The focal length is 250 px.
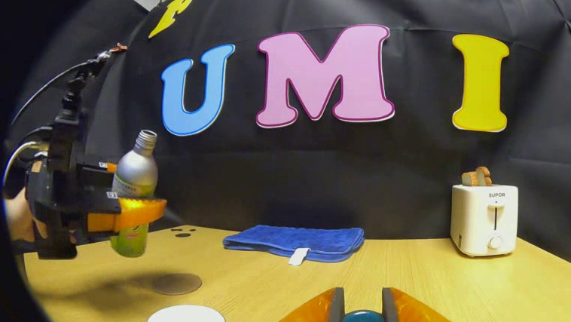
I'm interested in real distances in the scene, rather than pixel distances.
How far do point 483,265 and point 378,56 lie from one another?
60.7 centimetres

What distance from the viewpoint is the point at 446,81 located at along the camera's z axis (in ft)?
1.584

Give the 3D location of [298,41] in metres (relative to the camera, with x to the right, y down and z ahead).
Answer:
(0.010, -0.392, 0.626)

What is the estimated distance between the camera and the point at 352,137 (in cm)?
60.6

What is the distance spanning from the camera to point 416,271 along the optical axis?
1.146 feet

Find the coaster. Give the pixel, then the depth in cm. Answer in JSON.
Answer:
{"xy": [176, 283], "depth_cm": 36.2}

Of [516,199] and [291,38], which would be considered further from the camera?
[291,38]

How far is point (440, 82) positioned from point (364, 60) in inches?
8.10

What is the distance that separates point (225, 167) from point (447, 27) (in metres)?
0.803

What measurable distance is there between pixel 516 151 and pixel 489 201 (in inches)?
9.84

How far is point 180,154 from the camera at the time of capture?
32.98 inches

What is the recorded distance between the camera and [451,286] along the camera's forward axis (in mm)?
258

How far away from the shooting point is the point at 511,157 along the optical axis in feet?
1.355

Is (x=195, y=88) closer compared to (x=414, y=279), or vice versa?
(x=414, y=279)

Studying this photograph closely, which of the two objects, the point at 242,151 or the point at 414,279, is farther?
the point at 242,151

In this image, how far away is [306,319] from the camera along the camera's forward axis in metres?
0.094

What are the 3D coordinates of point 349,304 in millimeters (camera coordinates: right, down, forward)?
(75, 227, 275)

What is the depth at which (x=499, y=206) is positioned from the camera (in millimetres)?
304

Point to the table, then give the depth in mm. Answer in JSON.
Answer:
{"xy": [465, 285], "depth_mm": 245}
